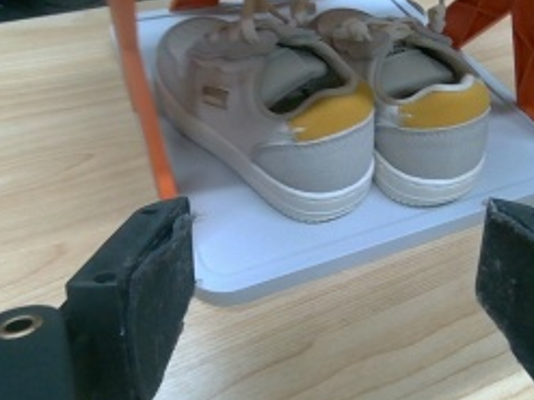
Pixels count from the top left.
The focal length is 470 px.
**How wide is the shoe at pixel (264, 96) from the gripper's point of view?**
7.8cm.

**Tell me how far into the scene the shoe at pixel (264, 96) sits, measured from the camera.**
21.4cm.

